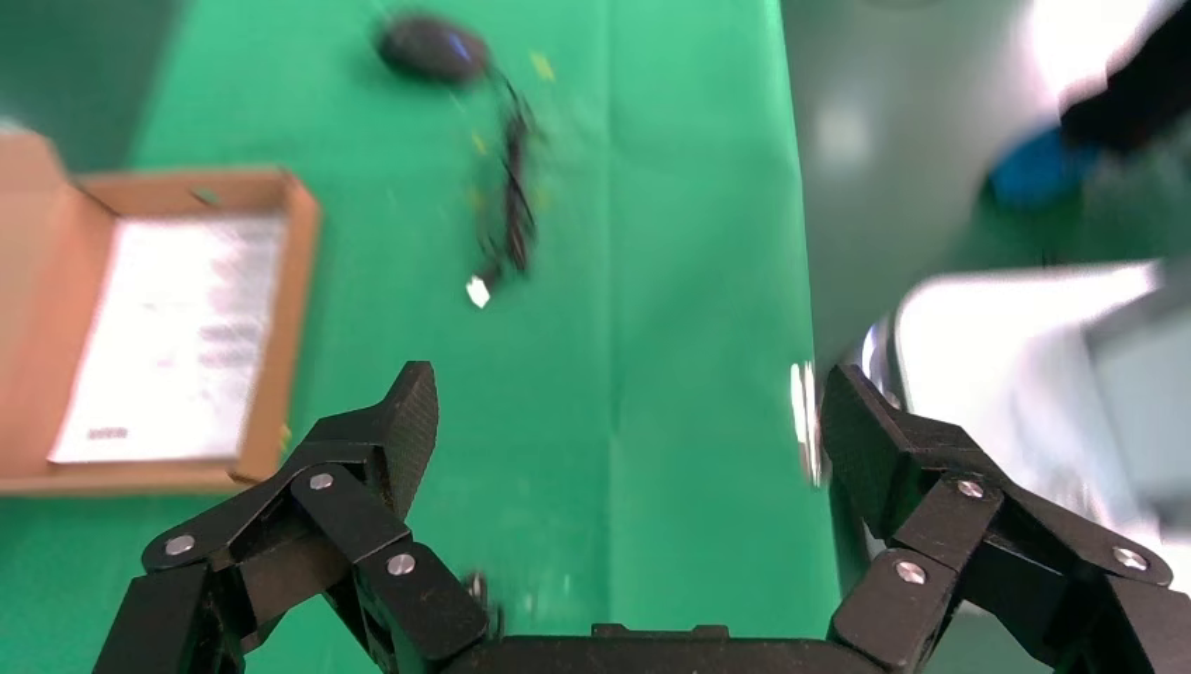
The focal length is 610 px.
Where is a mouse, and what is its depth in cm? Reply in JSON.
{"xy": [433, 45], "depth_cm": 52.2}
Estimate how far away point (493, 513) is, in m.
0.407
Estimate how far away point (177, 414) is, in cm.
43.4
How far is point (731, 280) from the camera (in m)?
0.456
